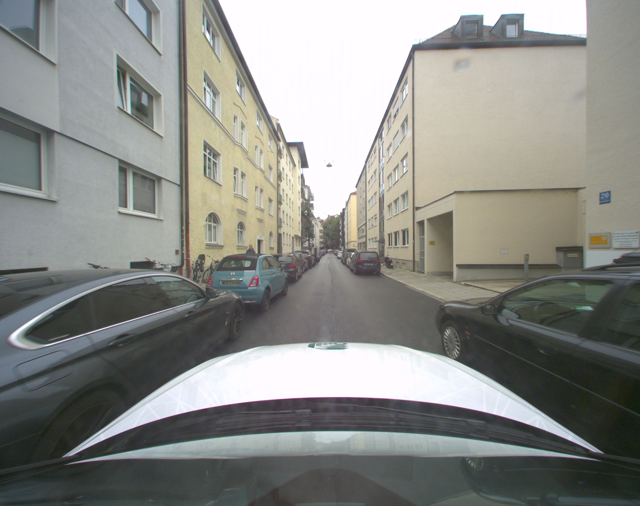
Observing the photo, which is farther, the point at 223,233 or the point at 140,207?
the point at 223,233

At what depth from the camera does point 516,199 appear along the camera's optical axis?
35.1 ft

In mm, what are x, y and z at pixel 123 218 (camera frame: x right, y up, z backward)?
(-5580, 911, -6633)

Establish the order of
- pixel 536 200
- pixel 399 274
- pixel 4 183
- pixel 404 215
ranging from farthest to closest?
pixel 404 215 → pixel 399 274 → pixel 536 200 → pixel 4 183

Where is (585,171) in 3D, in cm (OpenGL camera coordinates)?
(590, 178, -542)

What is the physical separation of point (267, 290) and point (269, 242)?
60.3ft

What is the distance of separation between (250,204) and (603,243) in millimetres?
17340

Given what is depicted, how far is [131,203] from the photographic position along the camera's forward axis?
712cm

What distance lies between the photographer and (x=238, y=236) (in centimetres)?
1611

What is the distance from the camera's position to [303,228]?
54.7m

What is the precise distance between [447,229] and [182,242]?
45.1 ft

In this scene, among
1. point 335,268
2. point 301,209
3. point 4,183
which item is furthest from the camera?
point 301,209

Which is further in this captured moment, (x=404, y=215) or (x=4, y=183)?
(x=404, y=215)

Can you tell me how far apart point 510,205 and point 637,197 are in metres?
6.68

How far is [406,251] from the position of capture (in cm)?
1780

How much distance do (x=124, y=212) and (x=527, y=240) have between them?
15333mm

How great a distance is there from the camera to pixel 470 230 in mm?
10887

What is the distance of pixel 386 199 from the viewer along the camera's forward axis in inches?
947

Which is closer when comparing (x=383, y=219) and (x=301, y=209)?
(x=383, y=219)

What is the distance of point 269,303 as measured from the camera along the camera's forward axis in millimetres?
6464

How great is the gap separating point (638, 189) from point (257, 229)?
732 inches

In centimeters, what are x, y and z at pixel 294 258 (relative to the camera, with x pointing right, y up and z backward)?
(-152, -32, -1208)

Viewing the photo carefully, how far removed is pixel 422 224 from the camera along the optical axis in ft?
51.7
